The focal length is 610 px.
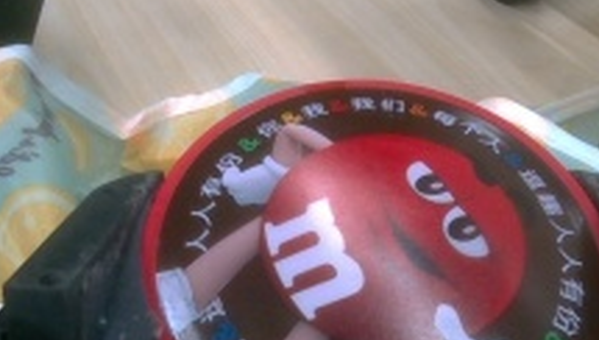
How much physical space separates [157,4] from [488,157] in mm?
249

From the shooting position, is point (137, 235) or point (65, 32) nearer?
point (137, 235)

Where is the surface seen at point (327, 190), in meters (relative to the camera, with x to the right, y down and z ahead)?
(0.004, 0.003, 0.086)

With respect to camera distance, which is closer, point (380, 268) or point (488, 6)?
point (380, 268)

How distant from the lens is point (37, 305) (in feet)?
0.21

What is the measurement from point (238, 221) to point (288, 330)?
0.057 ft

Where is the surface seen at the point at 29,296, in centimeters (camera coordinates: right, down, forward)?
(-2.9, 1.3, 6.5)

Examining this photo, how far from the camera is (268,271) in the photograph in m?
0.08

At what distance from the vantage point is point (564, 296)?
7.8 cm

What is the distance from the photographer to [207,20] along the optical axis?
0.29 metres

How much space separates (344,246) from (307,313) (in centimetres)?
1.1

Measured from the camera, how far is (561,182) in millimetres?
90

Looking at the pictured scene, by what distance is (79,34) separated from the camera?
0.937ft

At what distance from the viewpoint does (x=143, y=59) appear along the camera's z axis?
0.27 metres

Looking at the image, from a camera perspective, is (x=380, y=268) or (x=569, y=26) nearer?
(x=380, y=268)

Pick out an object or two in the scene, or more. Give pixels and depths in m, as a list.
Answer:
- red-lidded candy jar (385, 285): 0.077 m

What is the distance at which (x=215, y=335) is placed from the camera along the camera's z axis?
0.07 m

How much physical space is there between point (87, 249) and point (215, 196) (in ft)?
0.07
